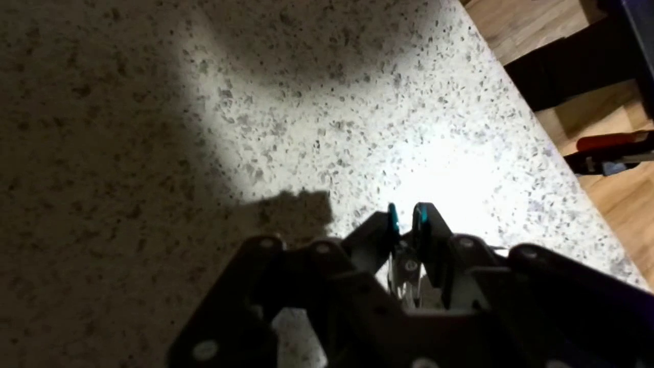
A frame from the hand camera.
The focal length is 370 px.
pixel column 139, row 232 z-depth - 22.9 centimetres
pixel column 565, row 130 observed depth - 120.1 centimetres
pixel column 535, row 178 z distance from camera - 26.0 centimetres
